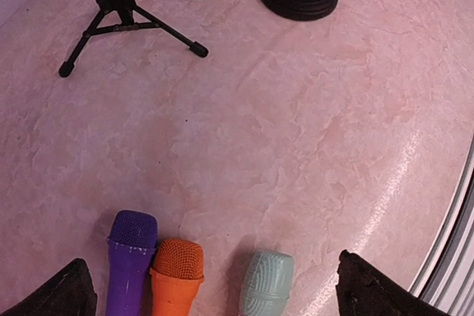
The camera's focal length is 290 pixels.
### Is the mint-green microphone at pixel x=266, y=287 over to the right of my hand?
yes

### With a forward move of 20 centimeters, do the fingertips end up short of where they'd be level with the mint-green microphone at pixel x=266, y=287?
no

